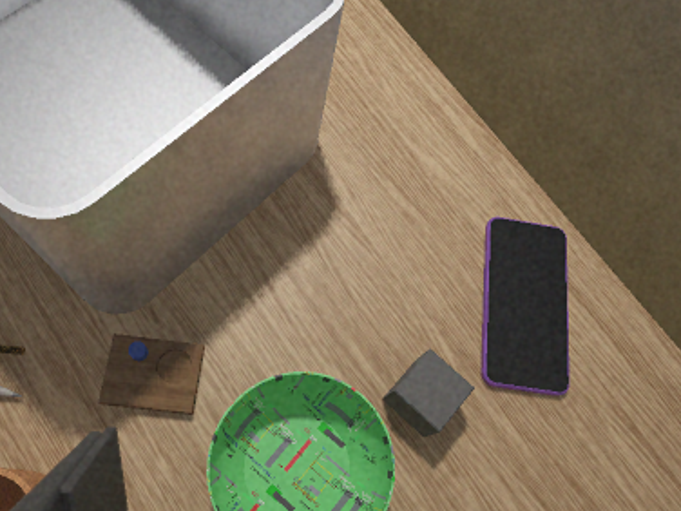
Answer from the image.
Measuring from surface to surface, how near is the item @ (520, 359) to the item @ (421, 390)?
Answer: 0.026 metres
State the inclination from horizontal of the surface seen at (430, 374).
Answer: 0 degrees
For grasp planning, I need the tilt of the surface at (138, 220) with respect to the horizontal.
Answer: 90 degrees
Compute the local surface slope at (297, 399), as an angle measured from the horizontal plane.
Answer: 50 degrees
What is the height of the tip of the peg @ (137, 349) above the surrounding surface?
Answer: 0.010 metres
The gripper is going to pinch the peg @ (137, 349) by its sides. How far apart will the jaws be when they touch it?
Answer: 0.012 metres
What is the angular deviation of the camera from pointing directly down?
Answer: 24 degrees
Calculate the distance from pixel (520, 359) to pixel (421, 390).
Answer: 0.102 metres
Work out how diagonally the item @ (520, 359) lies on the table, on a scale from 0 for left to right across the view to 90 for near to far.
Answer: 83 degrees
